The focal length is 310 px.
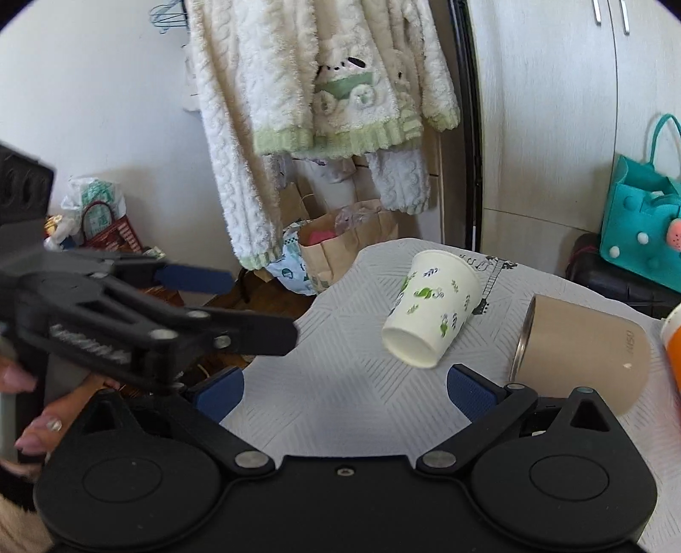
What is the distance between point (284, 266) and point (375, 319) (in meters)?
0.884

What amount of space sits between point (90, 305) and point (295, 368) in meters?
0.212

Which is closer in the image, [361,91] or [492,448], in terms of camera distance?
[492,448]

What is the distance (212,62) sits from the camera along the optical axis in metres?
0.554

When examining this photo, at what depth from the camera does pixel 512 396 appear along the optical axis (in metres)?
0.080

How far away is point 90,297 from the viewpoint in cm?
8.6

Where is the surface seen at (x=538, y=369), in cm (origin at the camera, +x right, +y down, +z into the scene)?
(12.6, 4.7, 17.4)

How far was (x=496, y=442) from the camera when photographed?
6.1cm

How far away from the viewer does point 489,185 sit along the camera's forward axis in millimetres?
760

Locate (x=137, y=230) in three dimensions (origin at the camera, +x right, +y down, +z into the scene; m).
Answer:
(-0.793, -0.253, 1.016)

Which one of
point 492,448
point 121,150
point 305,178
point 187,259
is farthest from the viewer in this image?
point 305,178

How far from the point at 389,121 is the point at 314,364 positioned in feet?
1.562

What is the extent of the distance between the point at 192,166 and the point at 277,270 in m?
0.580

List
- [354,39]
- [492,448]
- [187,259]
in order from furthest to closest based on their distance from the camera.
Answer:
[187,259], [354,39], [492,448]

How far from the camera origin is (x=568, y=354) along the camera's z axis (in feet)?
0.537

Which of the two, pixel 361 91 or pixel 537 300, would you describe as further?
pixel 361 91

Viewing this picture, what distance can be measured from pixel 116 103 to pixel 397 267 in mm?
1191

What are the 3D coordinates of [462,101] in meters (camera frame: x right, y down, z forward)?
(0.290, -0.473, 0.625)

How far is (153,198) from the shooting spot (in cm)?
103.5

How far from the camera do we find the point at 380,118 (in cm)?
52.4

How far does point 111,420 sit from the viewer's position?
6.6 centimetres

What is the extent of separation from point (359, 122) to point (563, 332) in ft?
1.689

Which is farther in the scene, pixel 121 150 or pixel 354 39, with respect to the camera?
pixel 121 150
